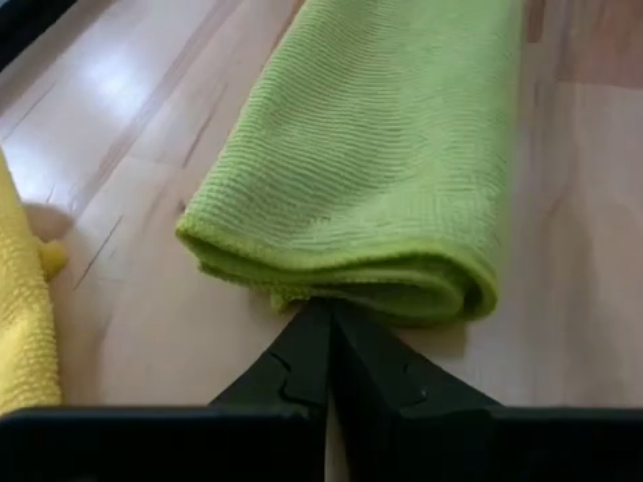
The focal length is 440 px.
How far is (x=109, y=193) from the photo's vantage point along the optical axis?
140 mm

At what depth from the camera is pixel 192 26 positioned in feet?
0.629

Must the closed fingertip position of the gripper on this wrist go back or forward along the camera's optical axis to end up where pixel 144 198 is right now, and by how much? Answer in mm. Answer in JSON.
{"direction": "forward", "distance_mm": 27}

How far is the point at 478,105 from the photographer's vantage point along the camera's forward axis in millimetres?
125

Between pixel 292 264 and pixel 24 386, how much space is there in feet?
0.221

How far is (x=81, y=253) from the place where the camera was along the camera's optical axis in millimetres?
127

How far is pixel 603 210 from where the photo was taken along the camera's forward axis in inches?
4.74

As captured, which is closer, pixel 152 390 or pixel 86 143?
pixel 152 390

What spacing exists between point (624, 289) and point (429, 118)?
6.5 cm

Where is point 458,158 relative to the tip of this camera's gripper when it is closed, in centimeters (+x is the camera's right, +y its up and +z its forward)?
(3.2, 4.1, 0.5)

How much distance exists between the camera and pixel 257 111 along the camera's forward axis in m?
0.114

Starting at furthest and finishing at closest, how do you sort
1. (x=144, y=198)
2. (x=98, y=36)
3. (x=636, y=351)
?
(x=98, y=36)
(x=144, y=198)
(x=636, y=351)

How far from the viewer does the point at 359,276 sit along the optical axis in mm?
98

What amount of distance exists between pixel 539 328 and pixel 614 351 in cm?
1.5

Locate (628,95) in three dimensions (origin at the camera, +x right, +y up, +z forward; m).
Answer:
(0.097, 0.046, 0.143)

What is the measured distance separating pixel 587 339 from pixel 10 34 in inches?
10.52

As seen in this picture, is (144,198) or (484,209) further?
(144,198)

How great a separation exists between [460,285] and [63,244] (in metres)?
0.116

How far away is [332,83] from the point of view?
12.9cm

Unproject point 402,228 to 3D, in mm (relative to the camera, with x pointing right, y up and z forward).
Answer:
(18, 3, 101)

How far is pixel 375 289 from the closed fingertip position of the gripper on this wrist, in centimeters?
1.4

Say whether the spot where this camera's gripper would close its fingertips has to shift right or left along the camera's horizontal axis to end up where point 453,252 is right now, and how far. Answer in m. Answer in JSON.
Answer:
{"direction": "right", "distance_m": 0.025}

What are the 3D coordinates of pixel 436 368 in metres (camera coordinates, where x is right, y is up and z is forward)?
(0.018, -0.020, 0.070)

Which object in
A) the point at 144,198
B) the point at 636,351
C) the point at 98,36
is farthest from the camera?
the point at 98,36

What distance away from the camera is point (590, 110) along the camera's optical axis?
0.463 ft

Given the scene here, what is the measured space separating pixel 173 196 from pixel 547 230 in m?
0.110
